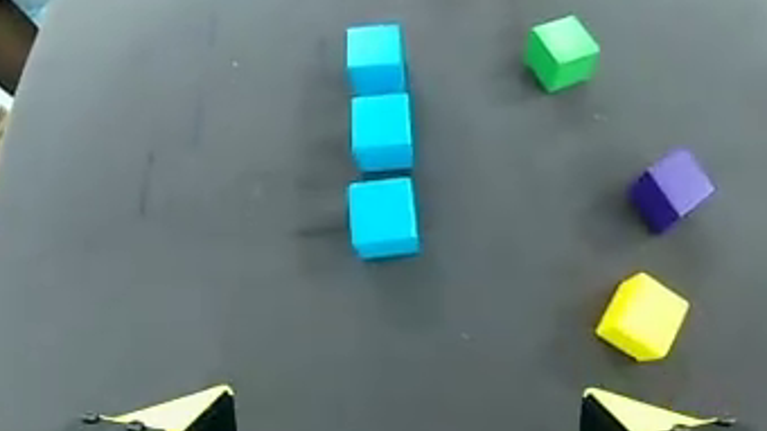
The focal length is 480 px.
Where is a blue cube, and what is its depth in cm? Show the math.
Location: (380, 206)
Endpoints: (351, 222), (416, 215)
Span in pixels = √((416 − 351)² + (222 − 215)²) = 65 px
Actual span ≈ 3.1 cm
Distance from the camera = focal length × actual span ÷ span in pixels = 480 × 3.1 ÷ 65 = 22.9 cm
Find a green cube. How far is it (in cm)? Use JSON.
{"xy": [560, 53], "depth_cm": 24.5}
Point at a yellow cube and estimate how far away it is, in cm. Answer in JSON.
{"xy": [641, 319], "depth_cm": 19.8}
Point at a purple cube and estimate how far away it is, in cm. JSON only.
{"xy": [677, 183], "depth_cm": 21.6}
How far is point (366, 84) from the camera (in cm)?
26.3
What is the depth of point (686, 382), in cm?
21.3
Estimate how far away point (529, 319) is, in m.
0.232
